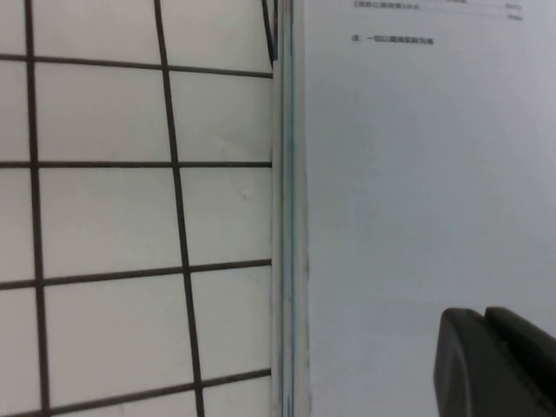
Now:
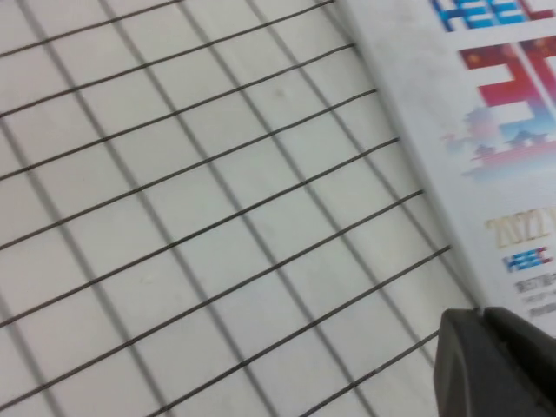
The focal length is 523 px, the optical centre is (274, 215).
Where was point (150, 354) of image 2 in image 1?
[209, 302]
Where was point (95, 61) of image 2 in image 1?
out of view
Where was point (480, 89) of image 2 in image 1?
out of view
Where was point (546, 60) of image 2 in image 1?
out of view
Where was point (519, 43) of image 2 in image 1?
out of view
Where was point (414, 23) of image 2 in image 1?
out of view
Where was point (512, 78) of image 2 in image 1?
out of view
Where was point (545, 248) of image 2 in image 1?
out of view
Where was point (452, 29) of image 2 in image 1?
out of view
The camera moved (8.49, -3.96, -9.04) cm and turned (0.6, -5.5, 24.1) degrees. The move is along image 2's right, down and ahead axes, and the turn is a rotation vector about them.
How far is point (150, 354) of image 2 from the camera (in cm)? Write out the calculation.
Match in image 1: (209, 302)
Lens distortion: small
With the camera's turn undone = (209, 302) rotated by (-0.6, 5.5, -24.1) degrees = (300, 316)
Parallax in x = 300 - 150 = 150 px
Pixels from centre = 300 - 274 = 26 px
Depth = (focal length * move right - pixels from centre * move ahead) / parallax = (523 * 8.49 - 26 * (-9.04)) / 150 = (4440.27 - (-235.04)) / 150 = 4675.31 / 150 = 31.2 cm
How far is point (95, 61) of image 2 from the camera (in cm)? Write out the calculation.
Match in image 1: out of view, so can't triangulate
Depth by eye ~ 38.3 cm
